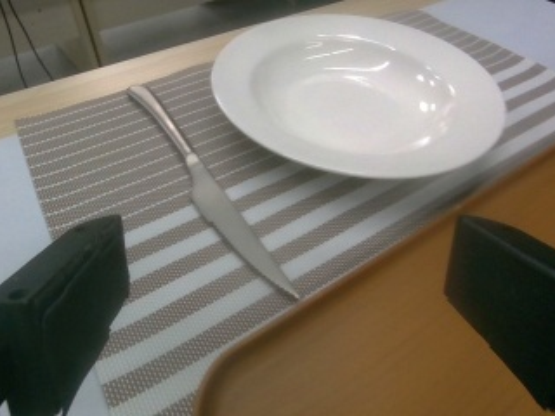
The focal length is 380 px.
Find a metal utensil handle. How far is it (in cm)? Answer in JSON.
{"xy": [137, 91], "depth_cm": 31.1}
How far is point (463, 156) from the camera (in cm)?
22.8
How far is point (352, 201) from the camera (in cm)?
24.4
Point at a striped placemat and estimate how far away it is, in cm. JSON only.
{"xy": [326, 219], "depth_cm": 23.5}
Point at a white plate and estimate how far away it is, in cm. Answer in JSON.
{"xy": [351, 91], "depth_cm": 31.7}
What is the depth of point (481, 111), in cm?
26.1
